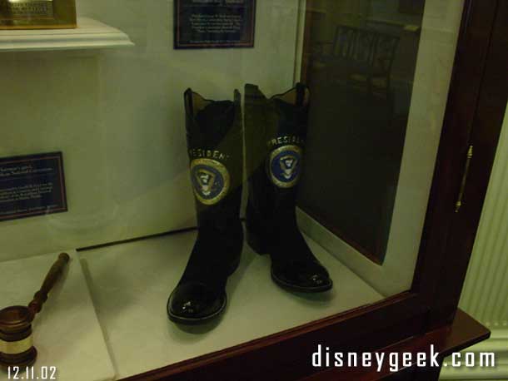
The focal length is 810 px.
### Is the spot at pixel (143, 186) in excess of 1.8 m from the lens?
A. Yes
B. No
B

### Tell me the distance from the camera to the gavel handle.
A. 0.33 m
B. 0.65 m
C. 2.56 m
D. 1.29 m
D

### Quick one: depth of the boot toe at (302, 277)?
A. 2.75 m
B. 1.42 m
B

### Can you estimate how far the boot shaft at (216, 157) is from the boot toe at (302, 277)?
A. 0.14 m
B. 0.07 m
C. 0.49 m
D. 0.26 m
D

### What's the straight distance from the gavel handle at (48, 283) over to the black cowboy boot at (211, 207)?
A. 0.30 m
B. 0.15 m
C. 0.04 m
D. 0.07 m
A

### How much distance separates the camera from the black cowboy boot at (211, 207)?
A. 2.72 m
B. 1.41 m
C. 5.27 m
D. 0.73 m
B

